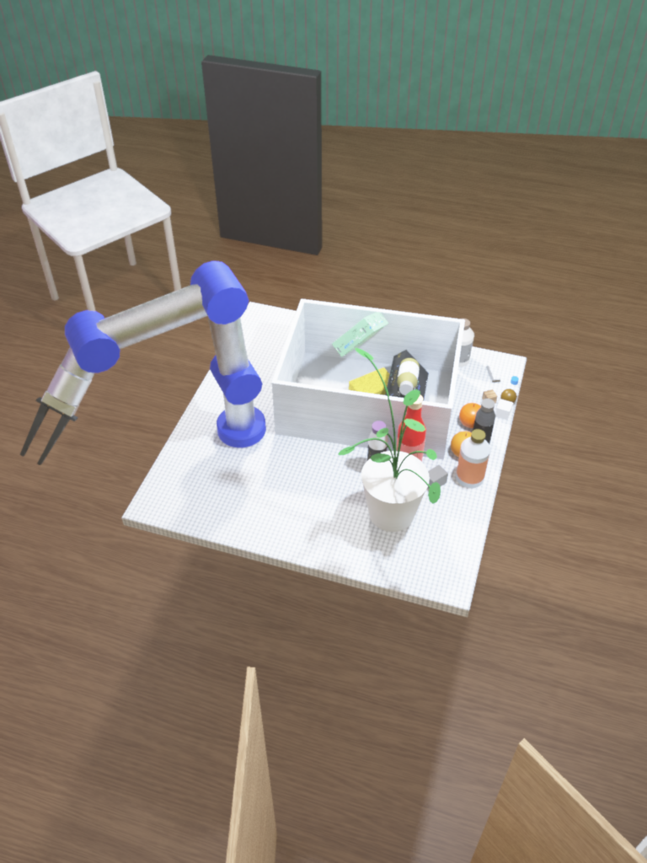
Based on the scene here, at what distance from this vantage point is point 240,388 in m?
1.845

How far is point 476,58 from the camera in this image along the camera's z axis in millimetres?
4262

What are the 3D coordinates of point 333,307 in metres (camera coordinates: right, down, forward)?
(0.024, -0.303, 2.065)

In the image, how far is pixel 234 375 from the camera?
71.83 inches

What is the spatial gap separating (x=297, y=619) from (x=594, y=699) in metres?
0.871

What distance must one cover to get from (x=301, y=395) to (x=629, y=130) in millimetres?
3413

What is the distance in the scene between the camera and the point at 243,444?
6.437 ft

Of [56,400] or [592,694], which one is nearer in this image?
[56,400]

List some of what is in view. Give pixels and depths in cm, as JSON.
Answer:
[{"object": "cube", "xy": [504, 410], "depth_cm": 201.4}, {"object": "block", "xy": [437, 475], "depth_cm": 187.1}]

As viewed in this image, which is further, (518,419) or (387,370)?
(518,419)

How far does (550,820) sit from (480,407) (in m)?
0.860

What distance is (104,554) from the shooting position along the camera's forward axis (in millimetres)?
2700

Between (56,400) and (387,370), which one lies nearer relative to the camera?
(56,400)

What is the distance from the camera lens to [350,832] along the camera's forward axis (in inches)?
83.79

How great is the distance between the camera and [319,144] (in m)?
3.425

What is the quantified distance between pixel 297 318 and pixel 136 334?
0.464 metres

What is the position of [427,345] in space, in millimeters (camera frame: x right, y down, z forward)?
(257, -211, 2093)

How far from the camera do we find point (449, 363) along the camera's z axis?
2.121 m
